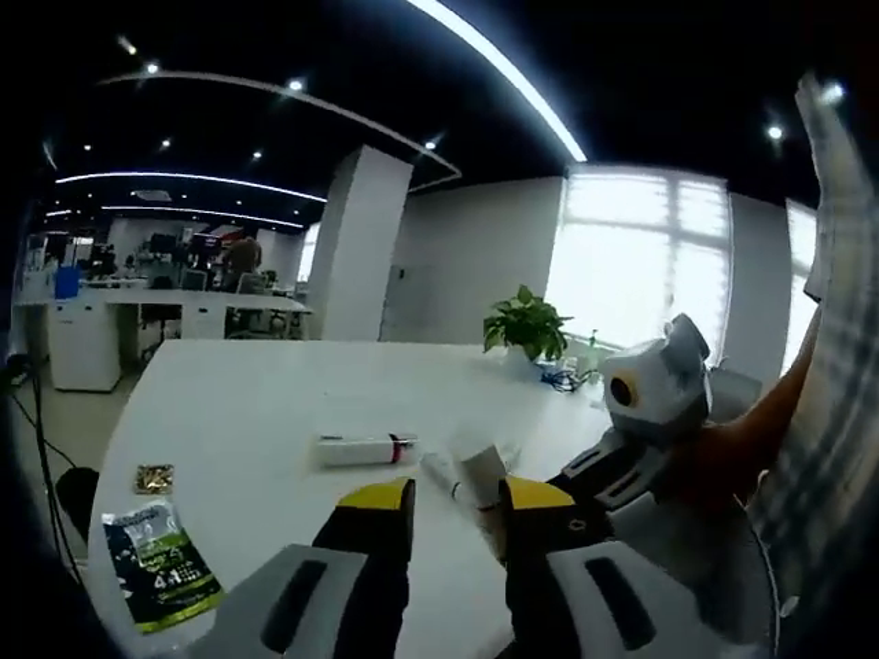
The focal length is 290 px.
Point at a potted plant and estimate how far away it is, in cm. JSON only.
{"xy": [526, 327], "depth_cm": 114.9}
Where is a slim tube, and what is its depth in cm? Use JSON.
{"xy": [440, 471], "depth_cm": 38.6}
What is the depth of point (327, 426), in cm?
47.2
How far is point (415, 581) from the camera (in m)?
0.205
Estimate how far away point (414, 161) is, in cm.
290.1
